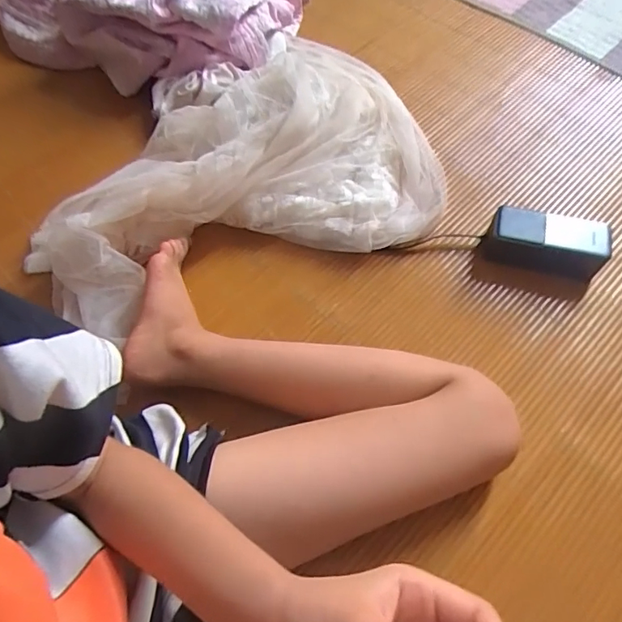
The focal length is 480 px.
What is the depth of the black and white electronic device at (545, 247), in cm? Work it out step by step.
Edge pixels: (486, 230), (611, 255)
Physical size: about 15.1 cm
Size in pixels = sqrt((611 - 486)^2 + (255 - 230)^2) = 127 px
Distance = focal length * physical size / size in pixels = 480 * 15.1 / 127 = 57.1 cm
